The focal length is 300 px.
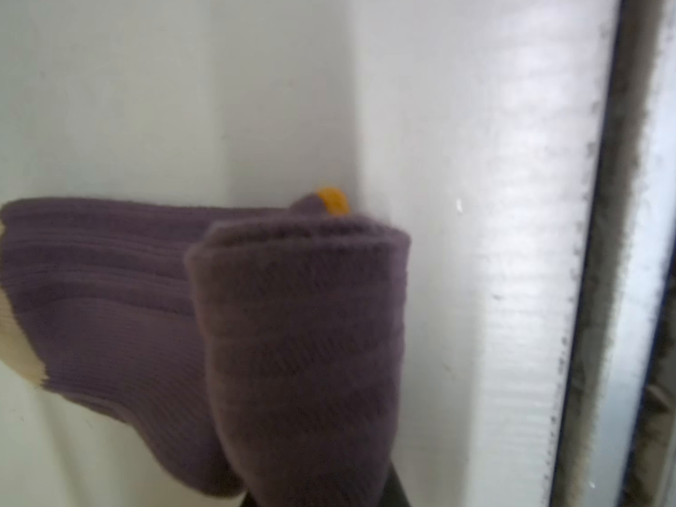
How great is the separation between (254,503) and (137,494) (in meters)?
0.129

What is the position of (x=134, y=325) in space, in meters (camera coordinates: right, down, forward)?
(-0.070, 0.023, 0.101)

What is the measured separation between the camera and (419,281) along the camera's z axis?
0.281 feet

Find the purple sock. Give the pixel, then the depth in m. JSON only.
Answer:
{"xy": [104, 278], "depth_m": 0.100}

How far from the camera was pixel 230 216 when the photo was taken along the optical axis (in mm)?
90

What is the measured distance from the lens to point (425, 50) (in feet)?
0.238

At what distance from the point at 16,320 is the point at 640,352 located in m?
0.193

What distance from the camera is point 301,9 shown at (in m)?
0.076

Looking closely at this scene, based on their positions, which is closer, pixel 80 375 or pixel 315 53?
pixel 315 53

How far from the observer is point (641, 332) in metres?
0.075

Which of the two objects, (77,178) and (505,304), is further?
(77,178)

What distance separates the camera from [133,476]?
0.139 metres

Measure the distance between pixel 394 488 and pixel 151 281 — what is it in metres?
0.089

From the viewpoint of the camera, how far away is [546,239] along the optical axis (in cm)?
7.7

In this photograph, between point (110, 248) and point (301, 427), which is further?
point (110, 248)

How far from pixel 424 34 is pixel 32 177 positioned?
0.141 m

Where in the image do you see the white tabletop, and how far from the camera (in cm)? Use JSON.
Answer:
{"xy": [128, 82], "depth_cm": 9.1}

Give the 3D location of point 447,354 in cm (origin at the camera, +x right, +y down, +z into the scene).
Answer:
(3.2, 2.8, 8.9)

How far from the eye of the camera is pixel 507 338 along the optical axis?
0.084 m
